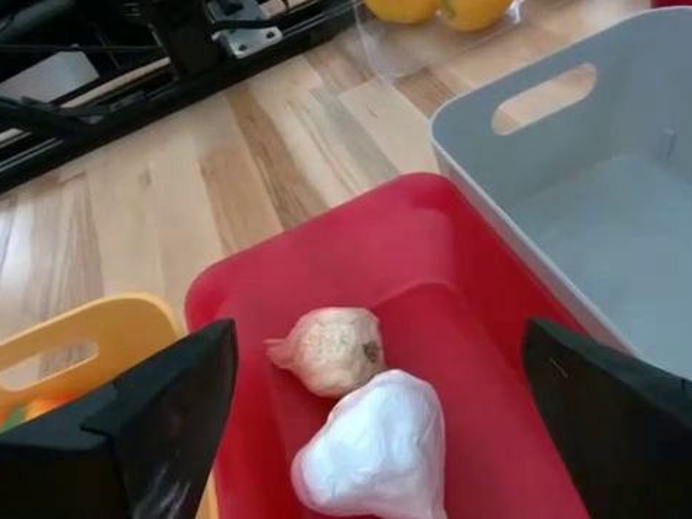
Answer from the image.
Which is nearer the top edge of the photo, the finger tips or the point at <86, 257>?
The point at <86, 257> is nearer the top of the photo than the finger tips.

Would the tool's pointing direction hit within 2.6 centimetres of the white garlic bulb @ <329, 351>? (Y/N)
N.

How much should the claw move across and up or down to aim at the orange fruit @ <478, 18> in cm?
Jog 10.4 centimetres to the right and 10.8 centimetres up.

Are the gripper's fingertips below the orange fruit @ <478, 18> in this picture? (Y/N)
Y.

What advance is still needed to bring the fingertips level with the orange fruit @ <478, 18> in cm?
About 33.3 centimetres along the axis.

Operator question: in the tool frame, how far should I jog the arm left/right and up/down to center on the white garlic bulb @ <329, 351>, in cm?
To line the gripper up with the white garlic bulb @ <329, 351> in its own frame, it should move 1.4 centimetres to the left and 4.9 centimetres down.

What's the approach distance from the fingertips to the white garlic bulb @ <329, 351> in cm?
It's 7.7 centimetres.

